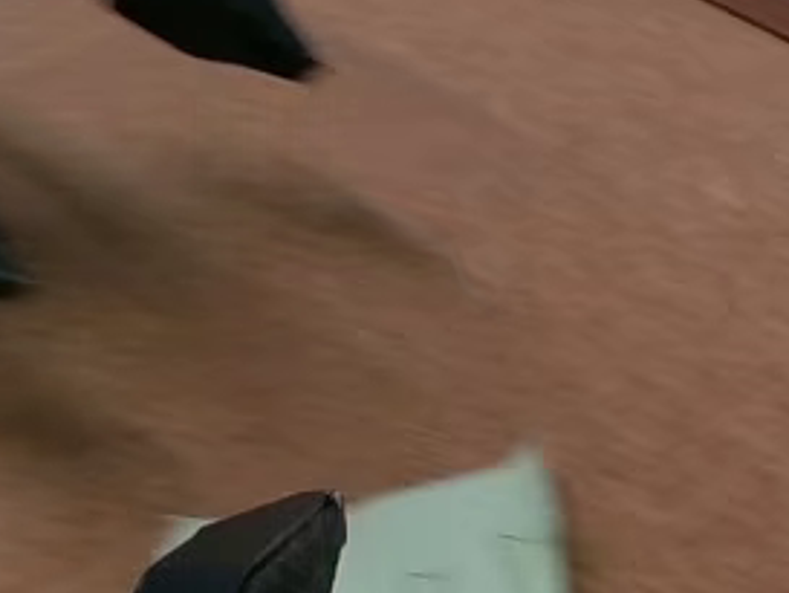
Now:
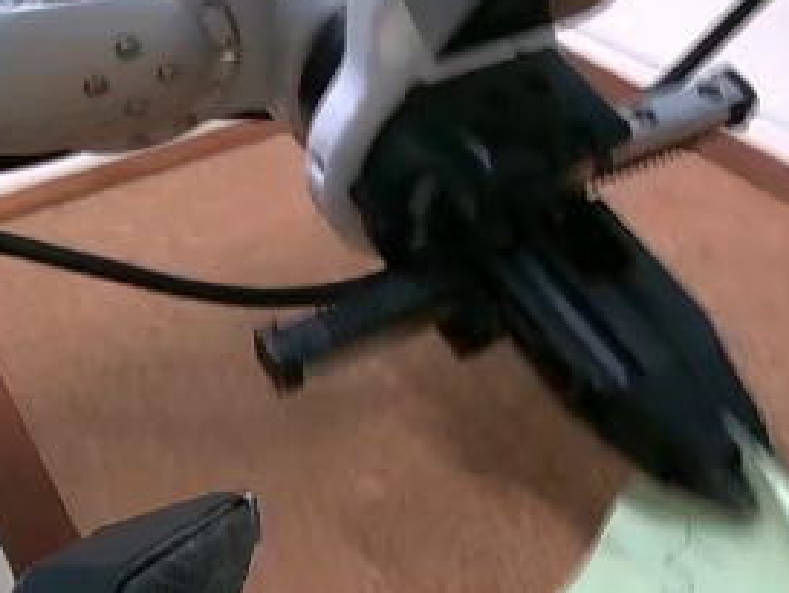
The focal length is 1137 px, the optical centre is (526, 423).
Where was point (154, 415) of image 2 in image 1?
out of view
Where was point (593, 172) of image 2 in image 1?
moved
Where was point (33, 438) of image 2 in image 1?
out of view
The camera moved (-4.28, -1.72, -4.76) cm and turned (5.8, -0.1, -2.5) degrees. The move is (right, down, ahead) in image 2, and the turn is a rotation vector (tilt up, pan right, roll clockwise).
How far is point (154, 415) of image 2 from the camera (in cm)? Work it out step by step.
Same point in image 1: out of view, so can't triangulate
Depth by eye ~ 32.3 cm
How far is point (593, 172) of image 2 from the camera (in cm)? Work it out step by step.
Same point in image 1: it moved, so can't triangulate
Depth by eye ~ 23.9 cm
